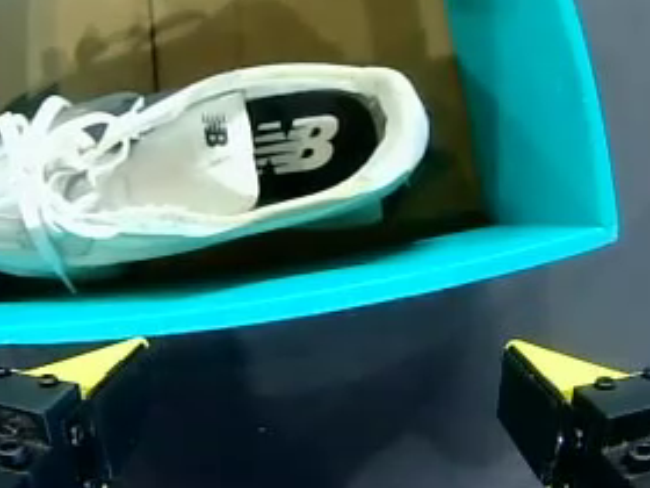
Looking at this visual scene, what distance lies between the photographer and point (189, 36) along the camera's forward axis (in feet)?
0.986

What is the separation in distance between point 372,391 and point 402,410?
27mm

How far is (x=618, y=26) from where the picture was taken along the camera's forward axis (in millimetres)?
336

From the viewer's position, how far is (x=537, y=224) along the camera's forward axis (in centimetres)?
25.8

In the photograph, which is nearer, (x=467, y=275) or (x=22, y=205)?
(x=467, y=275)

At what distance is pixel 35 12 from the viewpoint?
0.286 metres

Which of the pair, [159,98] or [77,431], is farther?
[159,98]

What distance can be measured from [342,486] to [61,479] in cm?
30.7

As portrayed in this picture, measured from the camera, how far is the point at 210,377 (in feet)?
1.057

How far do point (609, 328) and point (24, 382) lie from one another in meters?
0.395

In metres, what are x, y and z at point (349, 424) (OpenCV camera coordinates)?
(0.017, 0.129, 0.332)

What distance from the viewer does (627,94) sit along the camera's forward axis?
1.114 feet

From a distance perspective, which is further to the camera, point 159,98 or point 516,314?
point 516,314

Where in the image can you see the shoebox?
[247, 284]

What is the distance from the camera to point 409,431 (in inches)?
13.24

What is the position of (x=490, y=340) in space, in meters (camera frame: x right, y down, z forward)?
(0.119, 0.072, 0.337)

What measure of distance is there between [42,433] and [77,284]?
234mm

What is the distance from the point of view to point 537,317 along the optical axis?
339 millimetres
